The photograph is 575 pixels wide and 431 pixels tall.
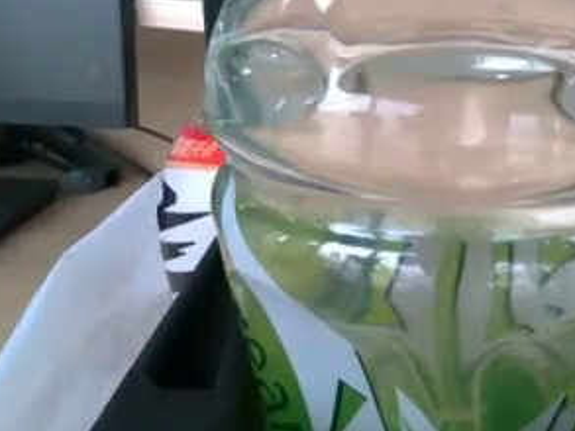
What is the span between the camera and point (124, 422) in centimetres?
7.8

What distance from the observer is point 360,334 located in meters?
0.075

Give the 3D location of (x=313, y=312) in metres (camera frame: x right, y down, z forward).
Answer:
(0.003, 0.011, 0.077)

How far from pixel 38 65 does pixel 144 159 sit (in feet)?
0.604

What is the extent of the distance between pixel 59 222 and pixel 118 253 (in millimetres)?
310

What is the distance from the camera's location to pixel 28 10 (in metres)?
0.417

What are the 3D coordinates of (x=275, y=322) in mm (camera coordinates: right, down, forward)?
(-1, 13, 80)

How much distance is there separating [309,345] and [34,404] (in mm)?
170

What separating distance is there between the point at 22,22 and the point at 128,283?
0.243 meters

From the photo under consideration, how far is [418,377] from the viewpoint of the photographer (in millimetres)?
76

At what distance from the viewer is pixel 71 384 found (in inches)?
9.26

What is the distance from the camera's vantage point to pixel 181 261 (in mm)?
174

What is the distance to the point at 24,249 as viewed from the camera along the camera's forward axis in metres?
0.495

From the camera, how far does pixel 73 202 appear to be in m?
0.561

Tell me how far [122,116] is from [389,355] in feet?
1.196

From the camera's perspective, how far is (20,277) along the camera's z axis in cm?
46.2

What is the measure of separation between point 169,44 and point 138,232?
0.288 m

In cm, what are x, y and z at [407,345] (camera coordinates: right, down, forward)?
(1.4, 1.5, 7.4)
